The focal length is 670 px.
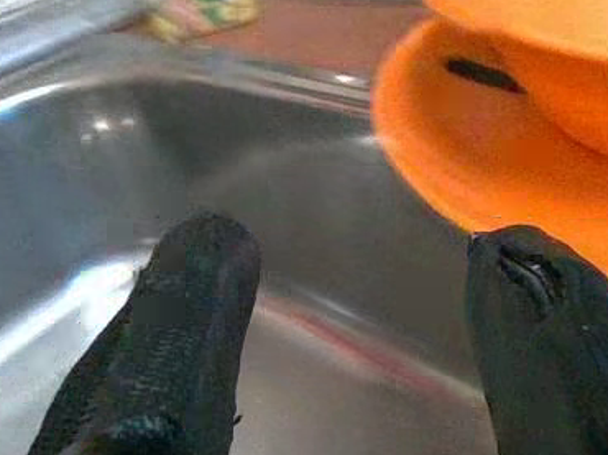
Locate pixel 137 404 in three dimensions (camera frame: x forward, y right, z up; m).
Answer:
(0.061, -0.015, -0.016)

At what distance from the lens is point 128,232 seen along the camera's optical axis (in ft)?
1.505

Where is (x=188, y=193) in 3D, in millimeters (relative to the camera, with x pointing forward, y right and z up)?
(433, -76, 23)

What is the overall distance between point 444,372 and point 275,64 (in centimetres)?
20.0

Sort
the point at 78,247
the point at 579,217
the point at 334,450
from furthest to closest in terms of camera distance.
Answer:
the point at 78,247 > the point at 334,450 > the point at 579,217

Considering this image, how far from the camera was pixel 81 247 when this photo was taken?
450 mm

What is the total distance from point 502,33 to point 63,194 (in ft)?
1.073

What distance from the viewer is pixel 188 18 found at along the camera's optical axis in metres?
0.441

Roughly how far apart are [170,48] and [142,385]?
39.3 cm

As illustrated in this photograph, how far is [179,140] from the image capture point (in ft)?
1.344

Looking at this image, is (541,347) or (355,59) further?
(355,59)

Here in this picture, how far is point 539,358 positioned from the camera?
77 millimetres

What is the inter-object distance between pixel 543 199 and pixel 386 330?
201mm

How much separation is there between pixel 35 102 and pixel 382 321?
0.246 m

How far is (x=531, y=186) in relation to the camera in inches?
8.56

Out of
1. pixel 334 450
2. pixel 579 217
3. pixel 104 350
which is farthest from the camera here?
pixel 334 450

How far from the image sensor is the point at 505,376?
8.7cm

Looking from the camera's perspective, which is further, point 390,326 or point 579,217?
point 390,326

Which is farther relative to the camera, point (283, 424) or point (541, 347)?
point (283, 424)

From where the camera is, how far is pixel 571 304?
0.250 ft

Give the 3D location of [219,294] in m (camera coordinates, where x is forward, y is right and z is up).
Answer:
(0.076, -0.010, -0.008)

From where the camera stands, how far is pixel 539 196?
0.212 metres

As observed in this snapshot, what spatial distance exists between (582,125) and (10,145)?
1.062ft
